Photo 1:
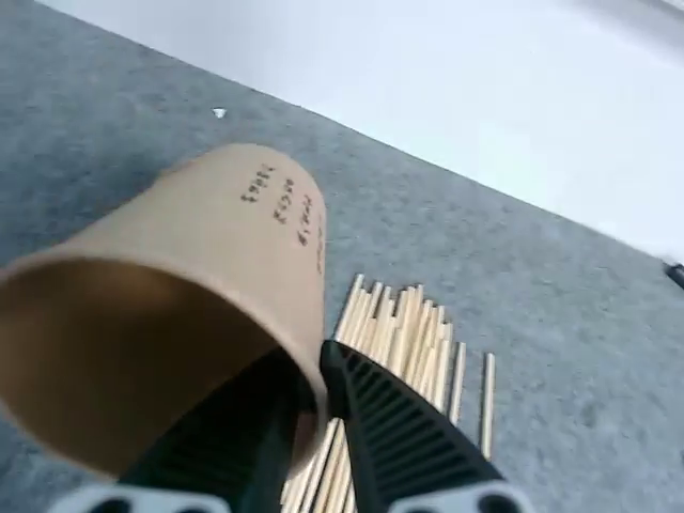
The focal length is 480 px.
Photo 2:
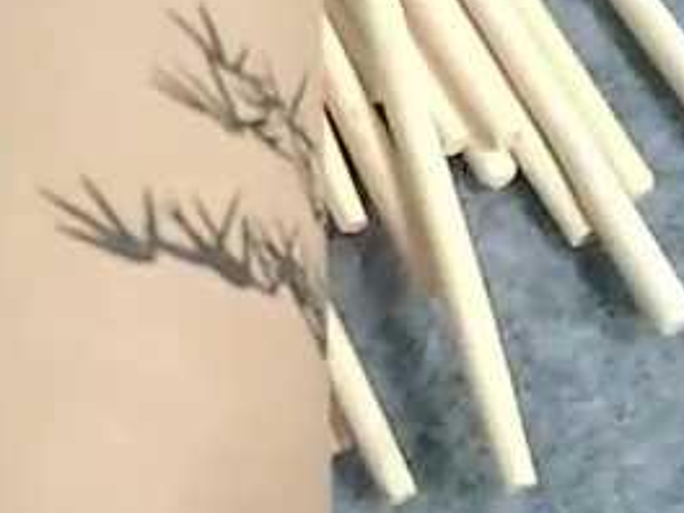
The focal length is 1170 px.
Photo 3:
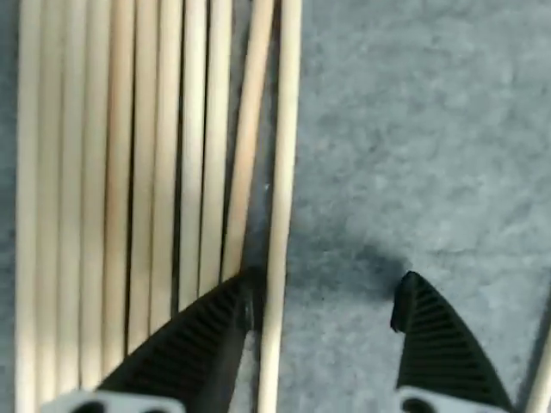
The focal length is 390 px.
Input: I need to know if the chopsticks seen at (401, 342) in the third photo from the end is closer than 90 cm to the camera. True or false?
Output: True
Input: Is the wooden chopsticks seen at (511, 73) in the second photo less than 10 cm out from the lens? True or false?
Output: False
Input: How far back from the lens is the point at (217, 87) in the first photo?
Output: About 47.5 cm
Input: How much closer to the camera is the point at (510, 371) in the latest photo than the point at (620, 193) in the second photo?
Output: 2.7 cm
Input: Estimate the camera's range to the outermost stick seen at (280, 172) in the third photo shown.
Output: About 11.3 cm
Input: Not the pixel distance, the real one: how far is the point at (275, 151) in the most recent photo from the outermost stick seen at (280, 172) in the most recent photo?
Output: About 0.6 cm
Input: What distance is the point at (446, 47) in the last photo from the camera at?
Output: About 11.6 cm
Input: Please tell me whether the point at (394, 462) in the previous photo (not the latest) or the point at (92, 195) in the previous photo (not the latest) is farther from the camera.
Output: The point at (394, 462) in the previous photo (not the latest)
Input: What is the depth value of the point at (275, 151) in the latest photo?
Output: About 11.4 cm
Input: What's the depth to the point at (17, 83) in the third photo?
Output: About 10.5 cm
